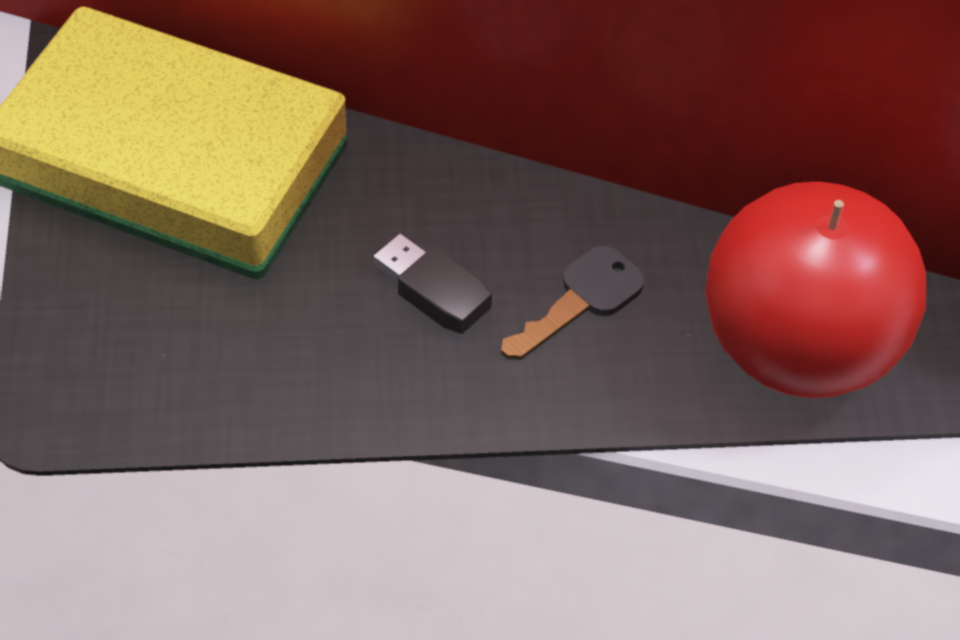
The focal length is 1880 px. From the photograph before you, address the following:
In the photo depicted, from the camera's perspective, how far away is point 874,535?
549mm

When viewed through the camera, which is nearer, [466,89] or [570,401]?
[570,401]

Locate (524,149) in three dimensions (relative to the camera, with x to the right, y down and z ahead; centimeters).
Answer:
(1.4, -5.5, 60.9)

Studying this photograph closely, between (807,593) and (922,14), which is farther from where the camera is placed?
(807,593)

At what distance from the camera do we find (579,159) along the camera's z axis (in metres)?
0.603

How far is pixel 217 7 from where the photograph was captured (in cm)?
60.6

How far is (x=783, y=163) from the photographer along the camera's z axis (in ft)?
1.879

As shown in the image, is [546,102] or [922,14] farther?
[546,102]

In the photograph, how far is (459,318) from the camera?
0.563 meters

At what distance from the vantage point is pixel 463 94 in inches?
23.54

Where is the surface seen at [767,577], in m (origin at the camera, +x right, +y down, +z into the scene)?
(0.227, 0.204, 1.487)

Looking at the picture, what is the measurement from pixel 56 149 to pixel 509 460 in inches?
6.63

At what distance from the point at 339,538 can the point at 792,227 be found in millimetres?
1015

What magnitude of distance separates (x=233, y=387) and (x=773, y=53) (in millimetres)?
185

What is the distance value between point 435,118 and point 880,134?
0.146 m

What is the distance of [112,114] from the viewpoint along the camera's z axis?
1.924 feet

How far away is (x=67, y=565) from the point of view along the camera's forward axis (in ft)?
4.854
